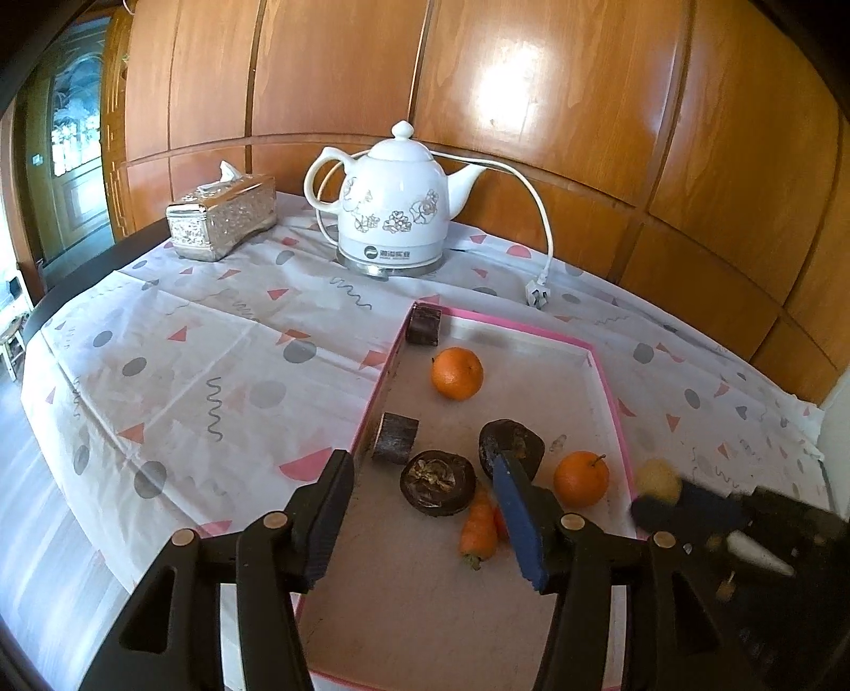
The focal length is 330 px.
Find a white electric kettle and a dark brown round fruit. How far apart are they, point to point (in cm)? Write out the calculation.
White electric kettle: at (397, 204), depth: about 33.9 cm
Dark brown round fruit: at (438, 481), depth: about 17.7 cm
Difference in the image plane: about 25.4 cm
Depth difference = 33.9 - 17.7 = 16.2 cm
Straight-line distance = sqrt(difference in the image plane^2 + depth difference^2) = sqrt(25.4^2 + 16.2^2) = 30.1 cm
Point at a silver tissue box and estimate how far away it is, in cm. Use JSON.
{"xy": [219, 214], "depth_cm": 36.6}
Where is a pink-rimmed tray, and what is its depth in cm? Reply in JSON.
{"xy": [399, 615], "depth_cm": 13.6}
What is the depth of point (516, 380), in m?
0.28
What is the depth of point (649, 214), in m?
0.37
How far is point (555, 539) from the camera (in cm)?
7.1
